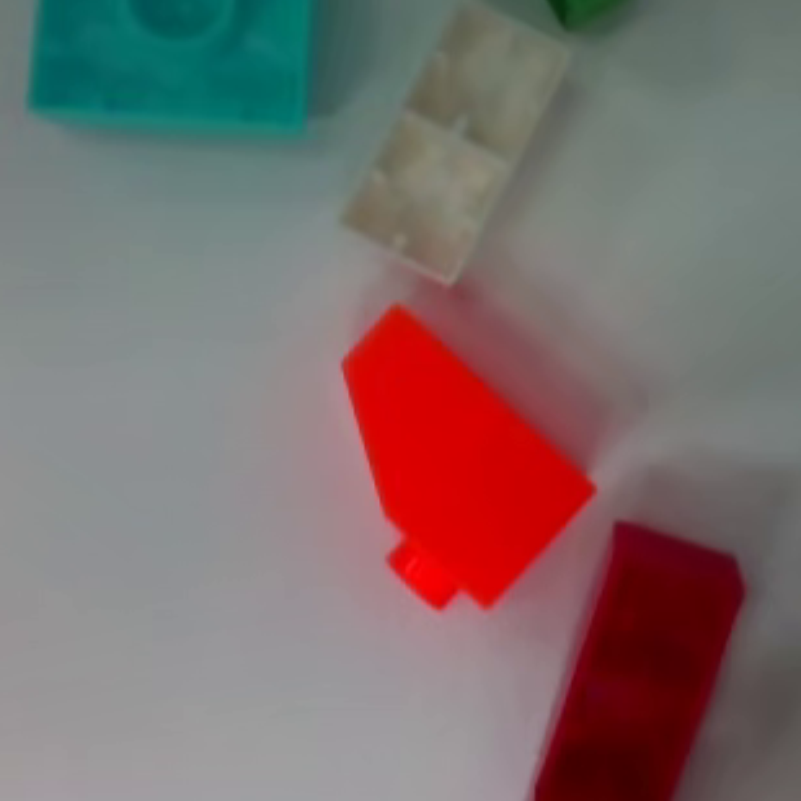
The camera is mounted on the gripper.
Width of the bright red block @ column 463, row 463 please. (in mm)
19
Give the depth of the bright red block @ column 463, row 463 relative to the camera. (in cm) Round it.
18
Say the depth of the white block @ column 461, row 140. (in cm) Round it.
18
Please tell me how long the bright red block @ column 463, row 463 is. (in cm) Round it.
3
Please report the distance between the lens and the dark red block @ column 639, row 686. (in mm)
180
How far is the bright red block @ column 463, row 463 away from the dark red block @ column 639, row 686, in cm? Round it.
3
